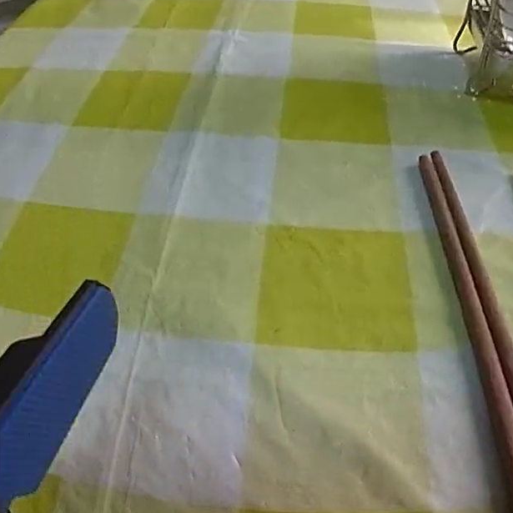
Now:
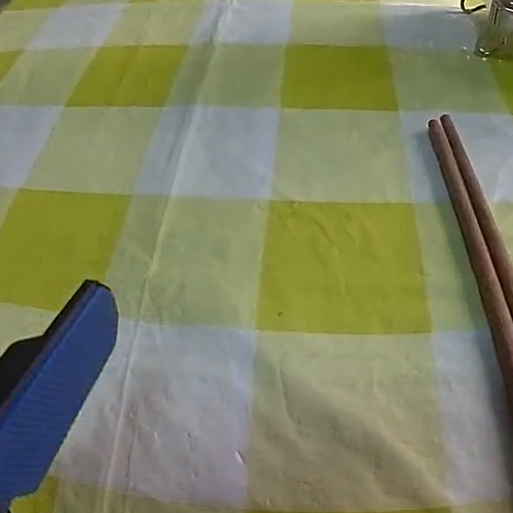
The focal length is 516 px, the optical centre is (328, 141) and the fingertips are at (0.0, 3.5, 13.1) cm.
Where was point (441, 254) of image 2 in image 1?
[427, 280]
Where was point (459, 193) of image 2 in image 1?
[446, 223]
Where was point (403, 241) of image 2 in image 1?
[392, 266]
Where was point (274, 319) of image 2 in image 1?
[270, 335]
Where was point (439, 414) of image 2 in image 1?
[424, 427]
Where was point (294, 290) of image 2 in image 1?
[289, 308]
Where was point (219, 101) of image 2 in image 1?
[221, 129]
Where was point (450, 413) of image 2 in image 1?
[434, 426]
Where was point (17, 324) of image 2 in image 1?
[21, 329]
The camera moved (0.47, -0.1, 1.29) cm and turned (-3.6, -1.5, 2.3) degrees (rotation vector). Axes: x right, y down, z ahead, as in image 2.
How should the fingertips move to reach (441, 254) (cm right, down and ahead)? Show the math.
Same point in image 1: (427, 280)
Lens distortion: too large to triangulate
Depth ~ 18.1 cm
Right of the camera ~ 4.1 cm
Down from the camera ~ 4.1 cm
Offset = (right, down, depth) - fingertips = (4.1, 4.1, 18.1) - (0.0, 3.5, 13.1) = (4.1, 0.6, 5.0) cm
Would the fingertips close on that exact spot? no
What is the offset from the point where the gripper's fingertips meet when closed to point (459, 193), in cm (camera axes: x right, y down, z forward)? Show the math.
Same point in image 1: (446, 223)
Lens distortion: small
Corrected for the turn = (446, 223) rotated by (3.6, 1.5, -2.3) degrees = (462, 185)
Shift in y = 185 - 193 = -8 px, too small to triangulate
Depth ~ 20.0 cm
Right of the camera = (x - centre x) * depth / focal length = (459 - 328) * 20.0 / 516 = 5.1 cm
Down from the camera = (y - centre y) * depth / focal length = (193 - 141) * 20.0 / 516 = 2.0 cm
Offset = (right, down, depth) - fingertips = (5.1, 2.0, 20.0) - (0.0, 3.5, 13.1) = (5.1, -1.5, 6.9) cm
Would the fingertips close on that exact spot? no
